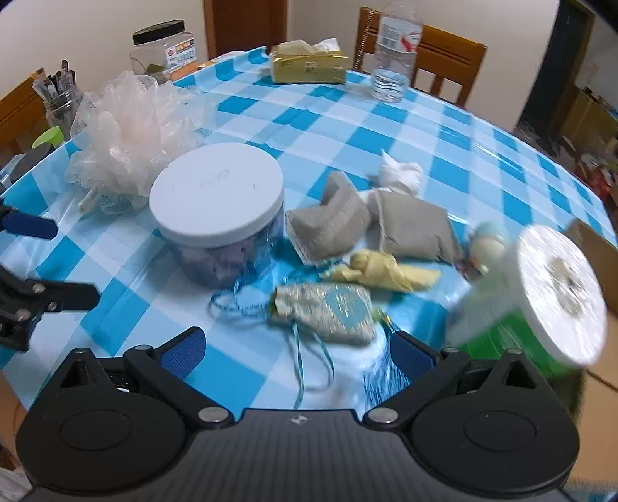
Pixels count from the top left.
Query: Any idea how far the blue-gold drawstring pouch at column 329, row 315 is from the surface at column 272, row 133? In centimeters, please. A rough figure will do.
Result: 25 centimeters
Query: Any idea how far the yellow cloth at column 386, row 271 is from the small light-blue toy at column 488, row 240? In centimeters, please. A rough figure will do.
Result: 10 centimeters
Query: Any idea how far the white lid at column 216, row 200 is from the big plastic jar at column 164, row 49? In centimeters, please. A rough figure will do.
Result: 36 centimeters
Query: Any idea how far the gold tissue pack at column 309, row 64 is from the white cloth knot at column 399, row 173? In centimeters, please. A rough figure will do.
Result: 30 centimeters
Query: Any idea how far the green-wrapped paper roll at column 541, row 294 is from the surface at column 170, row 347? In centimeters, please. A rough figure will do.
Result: 18 centimeters
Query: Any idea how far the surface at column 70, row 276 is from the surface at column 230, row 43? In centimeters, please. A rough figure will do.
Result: 203 centimeters
